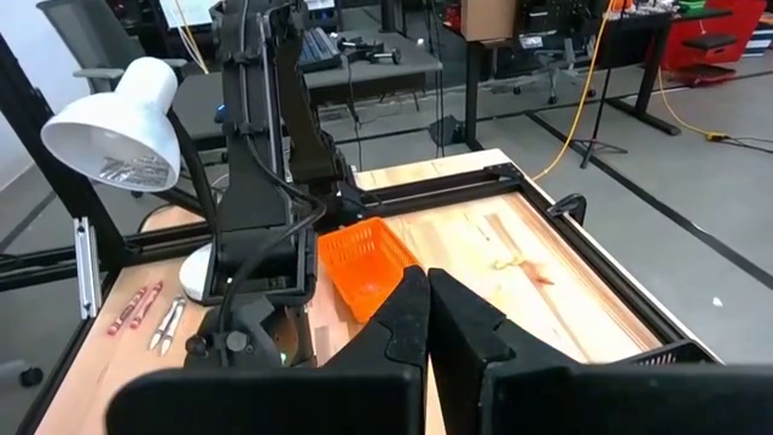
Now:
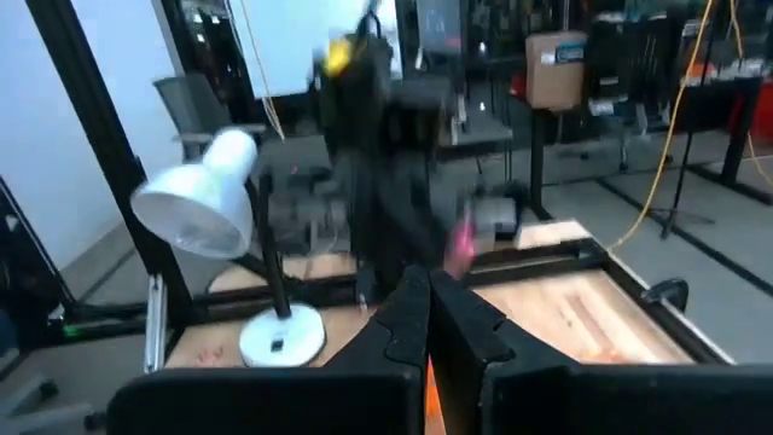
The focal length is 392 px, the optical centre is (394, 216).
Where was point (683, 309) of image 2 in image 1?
[581, 221]
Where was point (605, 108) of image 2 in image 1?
[535, 41]
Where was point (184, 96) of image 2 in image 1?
[81, 22]
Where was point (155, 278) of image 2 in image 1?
[80, 221]
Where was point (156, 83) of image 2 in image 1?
[42, 6]
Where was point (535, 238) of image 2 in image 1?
[461, 165]
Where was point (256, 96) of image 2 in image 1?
[170, 24]
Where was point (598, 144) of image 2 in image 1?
[529, 79]
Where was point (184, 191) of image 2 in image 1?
[99, 121]
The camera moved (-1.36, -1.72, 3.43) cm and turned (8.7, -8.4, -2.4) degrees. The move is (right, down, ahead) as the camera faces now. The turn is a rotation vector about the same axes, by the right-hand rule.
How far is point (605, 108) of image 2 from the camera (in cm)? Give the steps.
Same point in image 1: (535, 41)
Lens distortion: small
Without the rotation = (535, 41) rotated by (-8.7, 8.4, 2.4) degrees = (600, 107)
Shift in x = 600 − 605 = -5 px, too small to triangulate
Estimated depth ≈ 210.1 cm
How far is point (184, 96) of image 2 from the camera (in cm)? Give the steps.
Same point in image 1: (81, 22)
Lens distortion: small
Without the rotation = (81, 22) rotated by (-8.7, 8.4, 2.4) degrees = (186, 96)
Shift in x = 186 − 184 = 2 px, too small to triangulate
Estimated depth ≈ 257.2 cm
